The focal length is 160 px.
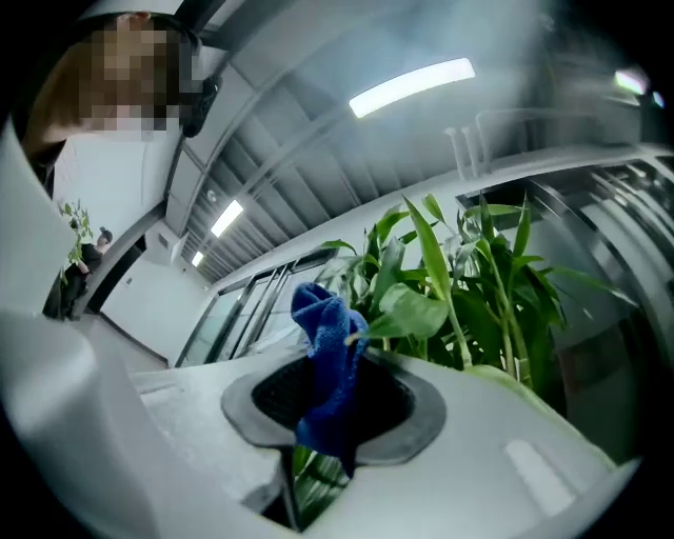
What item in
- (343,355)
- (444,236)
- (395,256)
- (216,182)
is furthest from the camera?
(216,182)

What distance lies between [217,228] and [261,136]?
183.5cm

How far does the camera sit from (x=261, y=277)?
231.5 cm

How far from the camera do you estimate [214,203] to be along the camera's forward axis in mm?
2409

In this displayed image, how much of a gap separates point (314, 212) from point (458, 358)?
2364mm

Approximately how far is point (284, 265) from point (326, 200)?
1.06m

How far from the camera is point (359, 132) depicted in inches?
55.13

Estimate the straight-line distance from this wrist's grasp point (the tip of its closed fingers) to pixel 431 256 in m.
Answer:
0.19

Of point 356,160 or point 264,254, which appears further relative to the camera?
point 264,254

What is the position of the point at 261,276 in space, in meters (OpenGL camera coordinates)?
(-1.188, -0.116, -2.298)

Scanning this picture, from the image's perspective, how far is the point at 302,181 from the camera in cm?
195.4

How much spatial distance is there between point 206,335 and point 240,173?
2.79 m

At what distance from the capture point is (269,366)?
6.9 cm

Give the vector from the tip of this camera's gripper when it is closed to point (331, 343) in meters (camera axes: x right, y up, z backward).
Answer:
(0.003, 0.011, 0.022)

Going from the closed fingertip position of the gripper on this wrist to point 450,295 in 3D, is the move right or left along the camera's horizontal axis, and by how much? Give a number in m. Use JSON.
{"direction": "right", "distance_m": 0.162}

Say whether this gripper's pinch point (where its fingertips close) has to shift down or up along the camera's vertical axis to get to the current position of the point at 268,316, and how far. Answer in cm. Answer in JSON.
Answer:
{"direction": "down", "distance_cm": 44.3}

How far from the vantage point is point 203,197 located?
7.612ft

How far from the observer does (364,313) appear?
0.20 m

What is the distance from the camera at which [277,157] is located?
1685 millimetres

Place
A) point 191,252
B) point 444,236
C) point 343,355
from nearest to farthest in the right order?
point 343,355 → point 444,236 → point 191,252

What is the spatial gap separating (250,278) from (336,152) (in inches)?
89.70

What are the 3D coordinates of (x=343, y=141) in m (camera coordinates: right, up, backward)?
(0.054, 1.434, -1.508)

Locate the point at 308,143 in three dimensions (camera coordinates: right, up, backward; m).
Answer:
(-0.365, 1.476, -1.571)

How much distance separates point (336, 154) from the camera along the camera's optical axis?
1.63 metres

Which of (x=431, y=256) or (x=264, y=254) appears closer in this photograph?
(x=431, y=256)

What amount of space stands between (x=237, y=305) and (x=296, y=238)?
4.557ft
